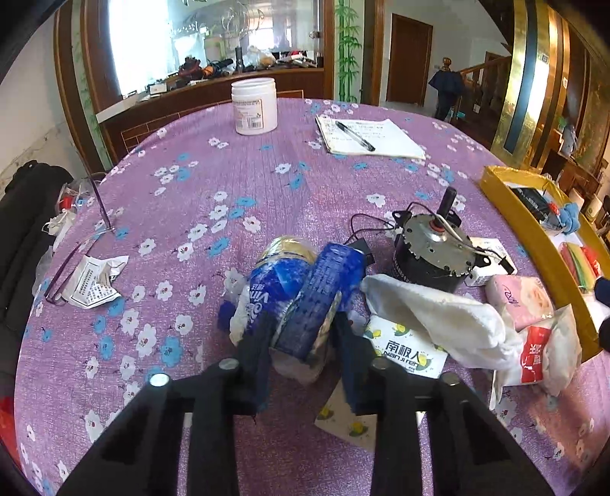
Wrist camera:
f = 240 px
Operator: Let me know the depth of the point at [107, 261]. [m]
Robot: roughly 0.172 metres
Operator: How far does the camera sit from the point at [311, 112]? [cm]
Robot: roughly 46.8 centimetres
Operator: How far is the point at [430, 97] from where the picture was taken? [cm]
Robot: roughly 351.5 centimetres
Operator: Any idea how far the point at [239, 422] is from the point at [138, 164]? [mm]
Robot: roughly 454 millimetres
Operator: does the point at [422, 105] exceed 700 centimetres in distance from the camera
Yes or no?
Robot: no
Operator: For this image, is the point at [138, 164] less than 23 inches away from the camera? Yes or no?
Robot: yes
